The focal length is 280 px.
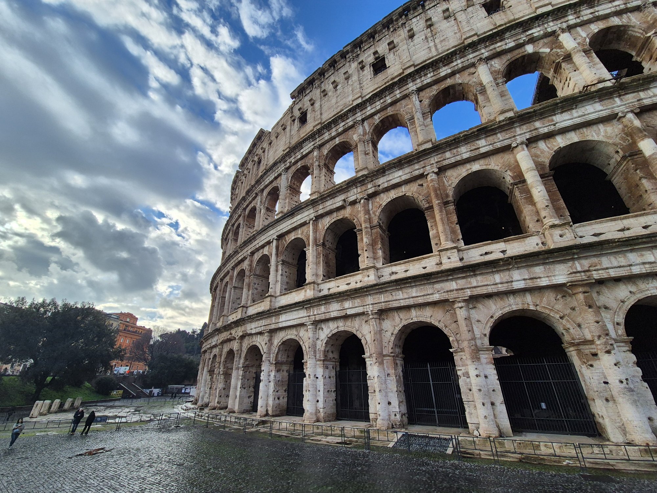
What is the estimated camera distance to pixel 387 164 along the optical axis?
11852mm

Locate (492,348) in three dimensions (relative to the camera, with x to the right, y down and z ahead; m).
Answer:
(4.71, 2.92, 8.05)

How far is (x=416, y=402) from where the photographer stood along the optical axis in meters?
9.54

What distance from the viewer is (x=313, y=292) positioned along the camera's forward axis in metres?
12.2

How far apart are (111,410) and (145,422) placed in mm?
10813

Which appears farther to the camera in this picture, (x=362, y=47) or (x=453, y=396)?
(x=362, y=47)

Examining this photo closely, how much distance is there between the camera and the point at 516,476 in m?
5.21

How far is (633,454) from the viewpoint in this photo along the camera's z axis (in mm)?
5891

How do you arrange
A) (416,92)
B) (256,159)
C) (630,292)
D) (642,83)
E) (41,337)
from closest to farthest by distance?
1. (630,292)
2. (642,83)
3. (416,92)
4. (256,159)
5. (41,337)

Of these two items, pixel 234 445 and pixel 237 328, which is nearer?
pixel 234 445

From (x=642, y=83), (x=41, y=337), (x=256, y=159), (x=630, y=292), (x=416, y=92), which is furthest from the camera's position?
(x=41, y=337)

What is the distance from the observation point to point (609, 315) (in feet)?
23.4

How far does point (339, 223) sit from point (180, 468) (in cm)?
1014

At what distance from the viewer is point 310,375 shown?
1114 cm

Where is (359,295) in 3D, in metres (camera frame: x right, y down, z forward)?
(1.17, 1.85, 10.64)

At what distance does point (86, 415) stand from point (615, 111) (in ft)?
105

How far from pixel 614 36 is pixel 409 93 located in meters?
7.52

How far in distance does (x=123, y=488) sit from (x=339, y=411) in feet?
24.8

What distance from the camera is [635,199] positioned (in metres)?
8.33

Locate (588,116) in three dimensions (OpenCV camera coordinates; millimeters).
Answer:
(8392, -4199, 9039)

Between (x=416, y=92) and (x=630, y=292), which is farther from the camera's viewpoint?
(x=416, y=92)

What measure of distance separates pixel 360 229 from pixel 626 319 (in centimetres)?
955

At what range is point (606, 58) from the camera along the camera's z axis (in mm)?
12125
